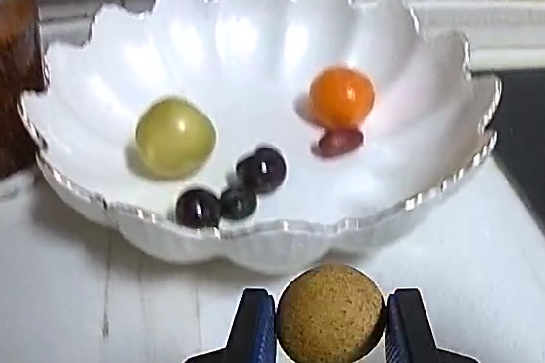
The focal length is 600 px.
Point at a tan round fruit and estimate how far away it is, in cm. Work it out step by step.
Pixel: (333, 307)
Endpoints: (277, 316), (382, 316)
Apparent size = 382 - 277 = 105 px
Real size ≈ 2.1 cm
Depth = focal length × real size / apparent size = 600 × 2.1 / 105 = 12.0 cm
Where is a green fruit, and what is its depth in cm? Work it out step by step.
Pixel: (177, 136)
Endpoints: (144, 168), (201, 111)
Apparent size = √((201 - 144)² + (168 - 111)²) = 81 px
Real size ≈ 4.7 cm
Depth = focal length × real size / apparent size = 600 × 4.7 / 81 = 34.8 cm
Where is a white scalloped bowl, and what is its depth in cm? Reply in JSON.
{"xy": [247, 52], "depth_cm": 45.6}
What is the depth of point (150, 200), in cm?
33.5
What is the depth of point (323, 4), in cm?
45.6
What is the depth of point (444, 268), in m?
0.320
